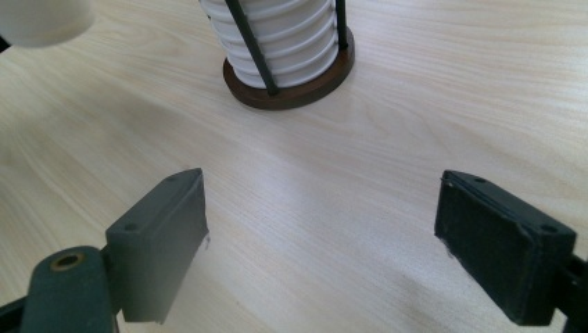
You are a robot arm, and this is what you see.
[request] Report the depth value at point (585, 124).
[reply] ~16.2 centimeters
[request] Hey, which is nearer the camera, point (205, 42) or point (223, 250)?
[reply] Point (223, 250)
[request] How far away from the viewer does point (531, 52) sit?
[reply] ~19.7 centimeters
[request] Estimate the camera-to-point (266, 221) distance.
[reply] ~17.4 centimeters
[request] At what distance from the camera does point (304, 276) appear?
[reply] ~15.3 centimeters
